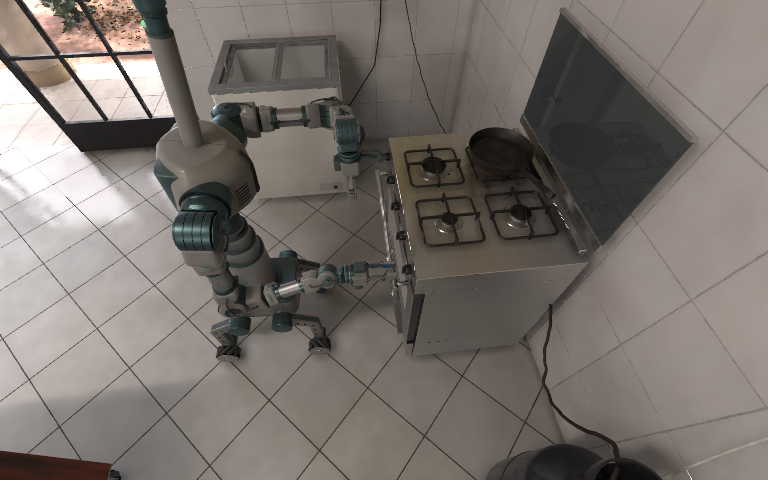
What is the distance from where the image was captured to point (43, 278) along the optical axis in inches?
78.91

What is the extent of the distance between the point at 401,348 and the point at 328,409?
44.6 cm

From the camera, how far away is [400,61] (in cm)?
228.3

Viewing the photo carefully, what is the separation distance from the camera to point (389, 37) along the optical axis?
2155 mm

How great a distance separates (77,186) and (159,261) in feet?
3.355

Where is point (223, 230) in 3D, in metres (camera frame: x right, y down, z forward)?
(-0.414, -0.024, 0.897)

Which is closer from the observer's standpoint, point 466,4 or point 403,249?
point 403,249

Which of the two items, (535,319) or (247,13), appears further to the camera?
(247,13)

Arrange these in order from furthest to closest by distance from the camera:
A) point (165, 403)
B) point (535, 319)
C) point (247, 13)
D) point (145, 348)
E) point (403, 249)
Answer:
1. point (247, 13)
2. point (145, 348)
3. point (165, 403)
4. point (535, 319)
5. point (403, 249)

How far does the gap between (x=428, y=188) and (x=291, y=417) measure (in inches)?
46.83

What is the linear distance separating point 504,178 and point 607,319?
1.998ft

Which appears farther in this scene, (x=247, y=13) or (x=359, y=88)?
(x=359, y=88)

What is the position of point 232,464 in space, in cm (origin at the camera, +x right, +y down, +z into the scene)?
(-64.1, 95.0, 147.4)

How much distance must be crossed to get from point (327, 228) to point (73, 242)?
1.565 metres

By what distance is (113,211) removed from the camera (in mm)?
2306

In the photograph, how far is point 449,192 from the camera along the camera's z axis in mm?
1331

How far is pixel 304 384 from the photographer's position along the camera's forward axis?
1665 millimetres

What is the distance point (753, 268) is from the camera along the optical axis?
28.72 inches

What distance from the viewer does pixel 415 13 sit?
6.770ft

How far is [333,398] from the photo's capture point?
1.629 m

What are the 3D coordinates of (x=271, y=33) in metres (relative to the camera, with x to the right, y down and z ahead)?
(-0.666, -1.222, 2.061)

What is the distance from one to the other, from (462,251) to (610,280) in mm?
496

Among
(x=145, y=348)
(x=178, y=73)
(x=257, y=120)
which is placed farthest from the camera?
(x=145, y=348)
